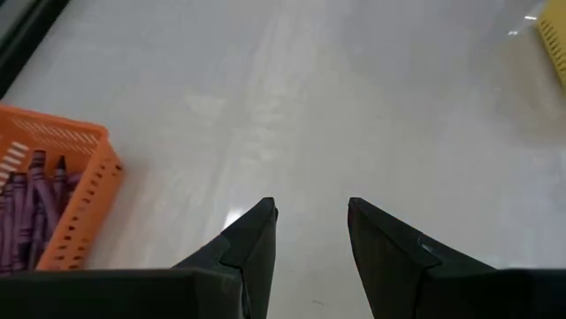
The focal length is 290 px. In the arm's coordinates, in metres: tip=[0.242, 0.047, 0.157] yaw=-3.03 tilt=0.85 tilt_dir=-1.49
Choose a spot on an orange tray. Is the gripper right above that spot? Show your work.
Orange tray: pixel (32, 129)
Spot straight below the gripper: (293, 265)
Offset right in the picture: about -0.216 m
Offset up in the picture: about 0.099 m
Picture right, in the arm's axes = (cos(yaw), sin(yaw)) = (cos(-3.03), sin(-3.03)) = (-0.994, -0.111)
Picture up, in the arm's axes = (-sin(yaw), cos(yaw)) = (0.111, -0.994)
Move = offset right * picture right + offset up * picture up = -0.216 * (-0.994, -0.111) + 0.099 * (0.111, -0.994) = (0.226, -0.074) m
New position = tip + move = (0.242, 0.047) + (0.226, -0.074) = (0.468, -0.027) m
Length of the move = sqrt(0.226^2 + (-0.074)^2) = 0.238 m
Lined up (within 0.02 m)? 0.238 >= 0.02, so no
